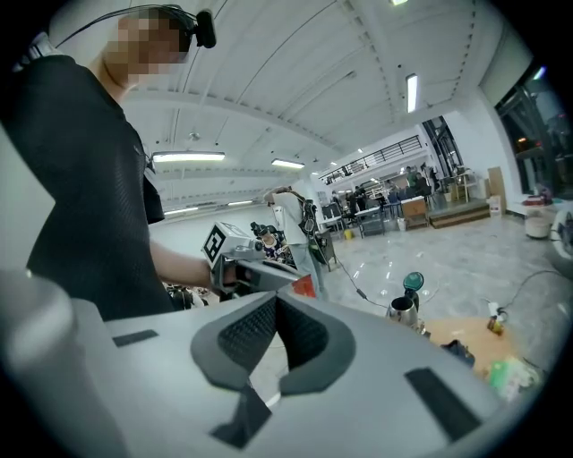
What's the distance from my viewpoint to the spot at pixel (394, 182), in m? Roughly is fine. 3.7
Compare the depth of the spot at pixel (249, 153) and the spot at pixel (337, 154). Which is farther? spot at pixel (337, 154)
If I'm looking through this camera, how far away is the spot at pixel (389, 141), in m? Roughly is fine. 3.3
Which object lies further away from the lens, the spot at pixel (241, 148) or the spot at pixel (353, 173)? spot at pixel (353, 173)
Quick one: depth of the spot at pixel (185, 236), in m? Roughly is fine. 4.3
